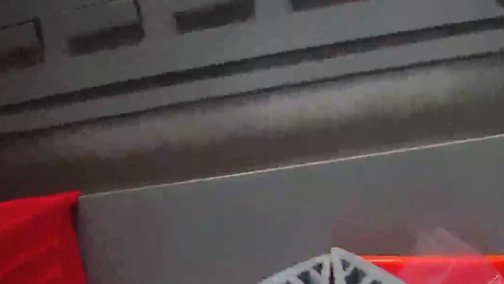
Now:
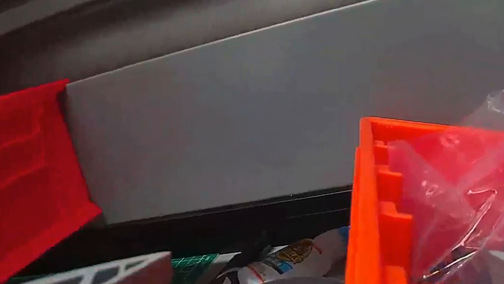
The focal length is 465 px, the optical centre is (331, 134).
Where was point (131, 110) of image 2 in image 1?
[139, 226]
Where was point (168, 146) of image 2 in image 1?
[170, 260]
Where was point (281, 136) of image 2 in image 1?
[272, 259]
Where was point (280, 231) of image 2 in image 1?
out of view
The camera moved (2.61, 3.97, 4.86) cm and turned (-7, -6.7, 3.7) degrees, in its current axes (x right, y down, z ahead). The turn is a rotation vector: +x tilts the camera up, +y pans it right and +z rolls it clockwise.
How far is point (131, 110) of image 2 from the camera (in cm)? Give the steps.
Match in image 1: (139, 226)
Lens distortion: small
With the camera's turn undone = (139, 226) rotated by (7, 6.7, -3.7) degrees = (207, 175)
Parallax in x = 207 − 131 = 76 px
Pixels from centre = 207 − 331 = -124 px
Depth = (focal length × move right − pixels from centre × move ahead) ÷ parallax = (465 × 2.61 − (-124) × 4.86) ÷ 76 = (1213.65 − (-602.64)) ÷ 76 = 1816.29 ÷ 76 = 23.9 cm
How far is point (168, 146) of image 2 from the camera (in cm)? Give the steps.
Match in image 1: (170, 260)
Lens distortion: small
With the camera's turn undone = (170, 260) rotated by (7, 6.7, -3.7) degrees = (238, 206)
Parallax in x = 238 − 168 = 70 px
Pixels from centre = 238 − 331 = -93 px
Depth = (focal length × move right − pixels from centre × move ahead) ÷ parallax = (465 × 2.61 − (-93) × 4.86) ÷ 70 = (1213.65 − (-451.98)) ÷ 70 = 1665.63 ÷ 70 = 23.8 cm
